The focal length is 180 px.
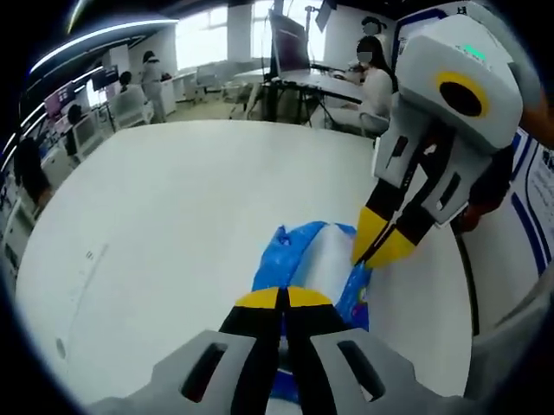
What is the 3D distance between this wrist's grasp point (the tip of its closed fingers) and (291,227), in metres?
0.106

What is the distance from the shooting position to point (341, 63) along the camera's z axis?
3.029 meters

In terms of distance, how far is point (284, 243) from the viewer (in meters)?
0.159

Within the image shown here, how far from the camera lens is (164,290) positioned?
157 mm

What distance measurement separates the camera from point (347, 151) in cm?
36.9

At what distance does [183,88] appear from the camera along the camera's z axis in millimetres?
3190

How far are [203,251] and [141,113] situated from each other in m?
2.949

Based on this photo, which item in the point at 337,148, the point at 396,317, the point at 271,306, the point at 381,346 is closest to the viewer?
the point at 381,346

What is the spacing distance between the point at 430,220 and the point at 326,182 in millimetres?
207

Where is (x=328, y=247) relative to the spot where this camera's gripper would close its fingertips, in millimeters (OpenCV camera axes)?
(40, -16, 22)

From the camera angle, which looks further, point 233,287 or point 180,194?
point 180,194

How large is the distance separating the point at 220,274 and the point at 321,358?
162 mm

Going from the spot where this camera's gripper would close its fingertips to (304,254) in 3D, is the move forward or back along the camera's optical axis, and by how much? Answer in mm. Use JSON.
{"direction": "forward", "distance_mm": 20}

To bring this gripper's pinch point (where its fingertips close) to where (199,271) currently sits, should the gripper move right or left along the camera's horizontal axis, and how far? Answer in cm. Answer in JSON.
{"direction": "left", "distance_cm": 9.1}

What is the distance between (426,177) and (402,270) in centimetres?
27.7

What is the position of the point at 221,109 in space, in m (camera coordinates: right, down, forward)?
(-1.141, -1.760, 2.863)

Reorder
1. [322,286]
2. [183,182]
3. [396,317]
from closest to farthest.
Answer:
1. [322,286]
2. [396,317]
3. [183,182]

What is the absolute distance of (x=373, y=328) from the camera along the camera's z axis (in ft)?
0.460

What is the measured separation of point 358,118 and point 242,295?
1448 mm

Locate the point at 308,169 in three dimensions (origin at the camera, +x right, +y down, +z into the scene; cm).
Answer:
(4.3, -6.5, 31.5)

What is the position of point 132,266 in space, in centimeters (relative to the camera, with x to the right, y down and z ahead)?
(-19.7, 7.9, 16.8)

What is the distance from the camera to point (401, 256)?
0.104 metres

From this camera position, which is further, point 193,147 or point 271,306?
point 193,147

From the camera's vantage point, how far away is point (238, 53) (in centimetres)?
310.4

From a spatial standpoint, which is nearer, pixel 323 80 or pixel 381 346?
pixel 381 346

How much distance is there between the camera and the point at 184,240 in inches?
8.07

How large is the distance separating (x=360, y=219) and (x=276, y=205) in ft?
0.483
